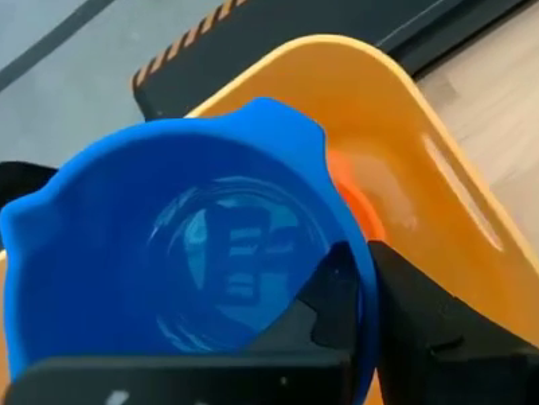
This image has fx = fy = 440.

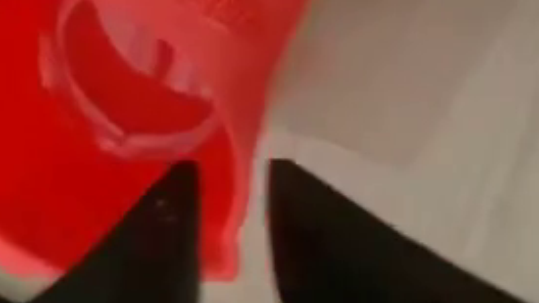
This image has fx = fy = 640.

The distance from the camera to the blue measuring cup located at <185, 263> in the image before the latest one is 131 mm.
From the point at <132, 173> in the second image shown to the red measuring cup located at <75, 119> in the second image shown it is 19 mm.
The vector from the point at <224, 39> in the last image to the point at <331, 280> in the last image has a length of 43 mm.
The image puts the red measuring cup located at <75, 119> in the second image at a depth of 145 mm.
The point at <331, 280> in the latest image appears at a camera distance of 76 mm.
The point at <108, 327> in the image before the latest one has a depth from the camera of 123 mm.
